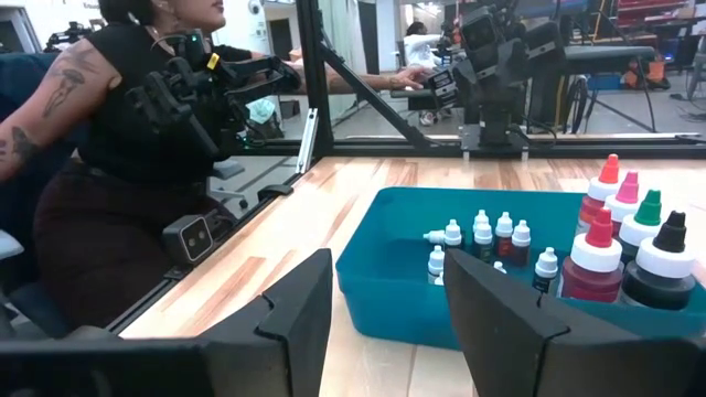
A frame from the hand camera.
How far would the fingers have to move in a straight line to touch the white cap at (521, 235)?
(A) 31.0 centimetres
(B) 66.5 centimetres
(A)
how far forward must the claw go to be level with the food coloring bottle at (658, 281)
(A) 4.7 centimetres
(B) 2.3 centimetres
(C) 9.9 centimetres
(C)
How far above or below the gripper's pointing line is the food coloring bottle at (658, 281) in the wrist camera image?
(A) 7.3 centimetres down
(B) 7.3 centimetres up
(A)
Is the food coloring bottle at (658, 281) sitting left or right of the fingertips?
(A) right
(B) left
(A)
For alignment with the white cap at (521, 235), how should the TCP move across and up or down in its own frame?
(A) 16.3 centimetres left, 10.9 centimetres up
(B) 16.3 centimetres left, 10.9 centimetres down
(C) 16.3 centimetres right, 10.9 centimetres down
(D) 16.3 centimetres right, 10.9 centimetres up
(C)
